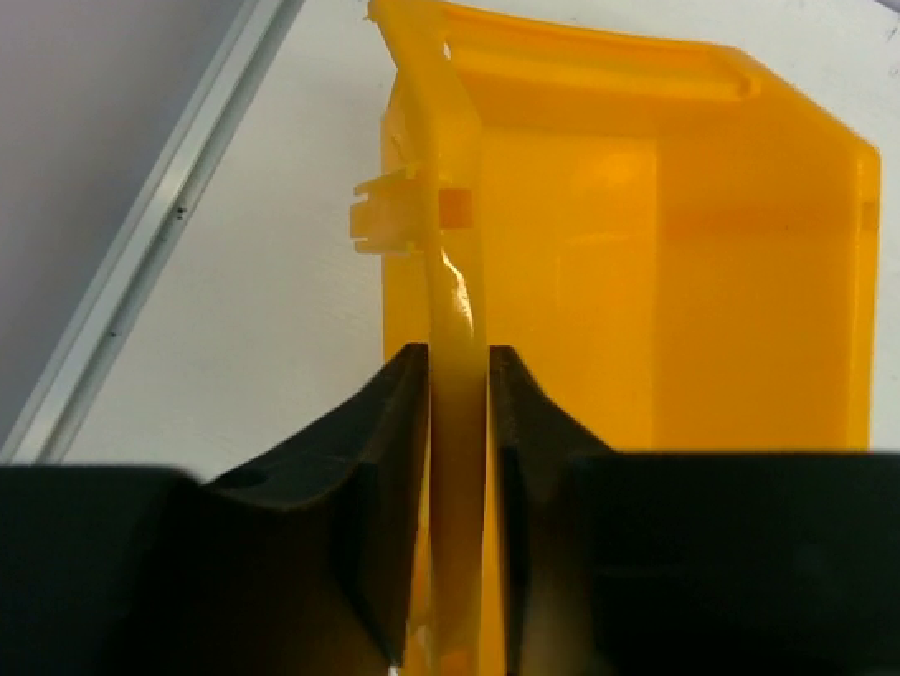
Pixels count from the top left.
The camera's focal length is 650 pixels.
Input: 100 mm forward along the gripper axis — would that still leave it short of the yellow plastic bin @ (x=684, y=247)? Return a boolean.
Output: False
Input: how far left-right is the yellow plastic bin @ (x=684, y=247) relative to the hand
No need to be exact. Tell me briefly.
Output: Best guess: 79 mm to the right.
